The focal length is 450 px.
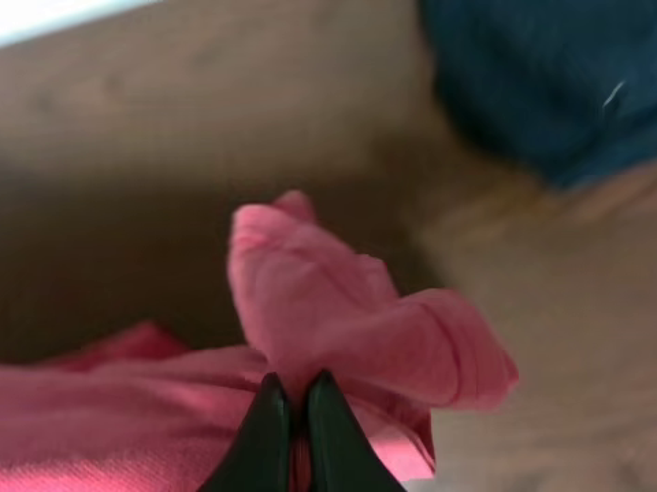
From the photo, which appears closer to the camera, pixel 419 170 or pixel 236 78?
pixel 419 170

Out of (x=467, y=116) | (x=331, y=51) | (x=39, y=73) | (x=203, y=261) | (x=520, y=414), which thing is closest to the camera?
(x=520, y=414)

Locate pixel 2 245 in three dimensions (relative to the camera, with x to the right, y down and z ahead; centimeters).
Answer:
(-34.7, -0.1, 44.4)

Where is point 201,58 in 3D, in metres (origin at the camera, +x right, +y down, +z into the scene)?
(-0.136, -0.202, 0.465)

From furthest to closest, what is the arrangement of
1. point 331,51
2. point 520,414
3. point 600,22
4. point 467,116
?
point 331,51, point 467,116, point 520,414, point 600,22

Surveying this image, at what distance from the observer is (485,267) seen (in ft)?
1.247

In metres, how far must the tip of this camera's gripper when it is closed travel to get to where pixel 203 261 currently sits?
0.337

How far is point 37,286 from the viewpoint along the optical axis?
428 mm

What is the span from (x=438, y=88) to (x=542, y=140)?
13.0 cm

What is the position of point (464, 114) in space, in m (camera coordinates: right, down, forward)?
(0.115, -0.112, 0.384)

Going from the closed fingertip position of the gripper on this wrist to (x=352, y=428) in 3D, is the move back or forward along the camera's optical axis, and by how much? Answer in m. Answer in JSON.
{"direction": "back", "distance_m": 0.026}

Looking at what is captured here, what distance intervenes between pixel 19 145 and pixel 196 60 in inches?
8.74

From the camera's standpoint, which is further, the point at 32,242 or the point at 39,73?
the point at 39,73

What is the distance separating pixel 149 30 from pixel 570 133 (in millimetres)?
436

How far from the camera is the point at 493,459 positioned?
34.6cm

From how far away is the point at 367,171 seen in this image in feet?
1.353

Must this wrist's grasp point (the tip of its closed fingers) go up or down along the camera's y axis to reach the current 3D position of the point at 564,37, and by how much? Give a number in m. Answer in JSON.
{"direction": "up", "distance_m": 0.176}

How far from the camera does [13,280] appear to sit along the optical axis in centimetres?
43.2

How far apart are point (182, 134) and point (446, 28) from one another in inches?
10.48

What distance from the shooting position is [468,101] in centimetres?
34.9

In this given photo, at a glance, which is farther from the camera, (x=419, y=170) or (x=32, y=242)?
(x=32, y=242)

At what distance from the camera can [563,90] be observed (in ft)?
1.001

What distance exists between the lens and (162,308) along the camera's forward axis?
40.6 cm

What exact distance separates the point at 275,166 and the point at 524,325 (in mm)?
258

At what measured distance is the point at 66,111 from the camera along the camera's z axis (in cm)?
47.3

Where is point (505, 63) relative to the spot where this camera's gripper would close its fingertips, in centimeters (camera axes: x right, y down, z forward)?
(13.4, -16.6, 23.2)

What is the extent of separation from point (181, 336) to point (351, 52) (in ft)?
1.053
